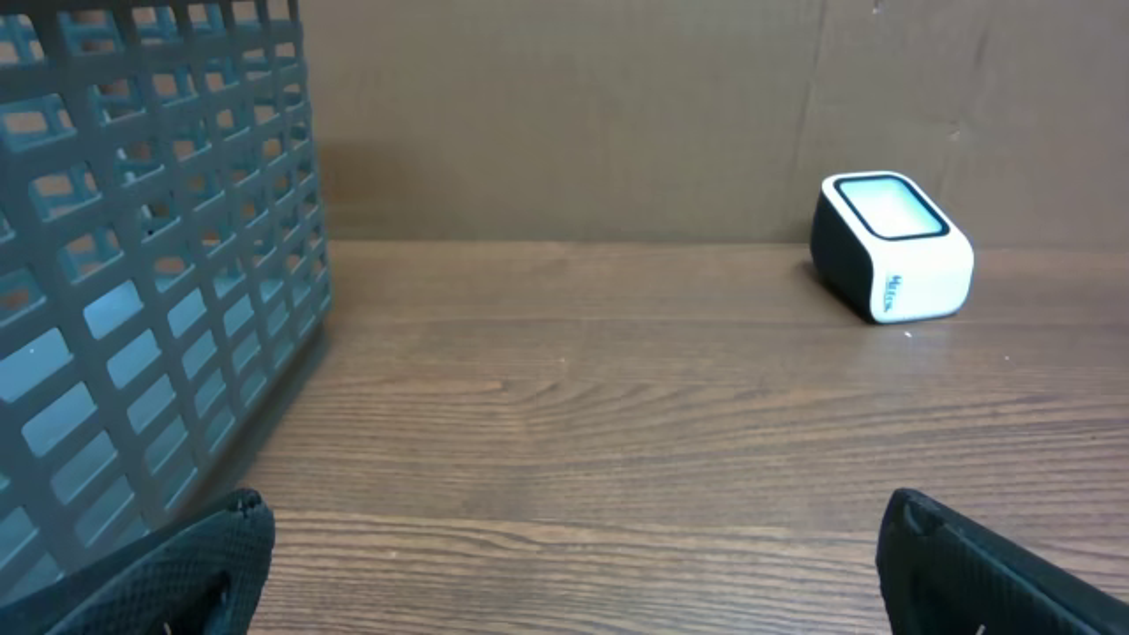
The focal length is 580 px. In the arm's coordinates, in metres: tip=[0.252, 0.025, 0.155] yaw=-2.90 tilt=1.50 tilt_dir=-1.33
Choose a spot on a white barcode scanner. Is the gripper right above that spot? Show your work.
White barcode scanner: at (891, 249)
Spot straight below the gripper: below the picture
Error right in the picture ~ 0.252 m
Error up in the picture ~ 0.344 m
Picture right, in the arm's axes = (cos(yaw), sin(yaw)) = (cos(-2.90), sin(-2.90)) = (-0.971, -0.239)
Picture up, in the arm's axes = (-sin(yaw), cos(yaw)) = (0.239, -0.971)
Move = error right * picture right + error up * picture up = 0.252 * (-0.971, -0.239) + 0.344 * (0.239, -0.971) = (-0.162, -0.394) m
Goal = tip + move = (0.252, 0.025) + (-0.162, -0.394) = (0.090, -0.369) m
Distance to move = sqrt((-0.162)**2 + (-0.394)**2) = 0.426 m
Lined up (within 0.02 m)? 0.426 >= 0.02, so no
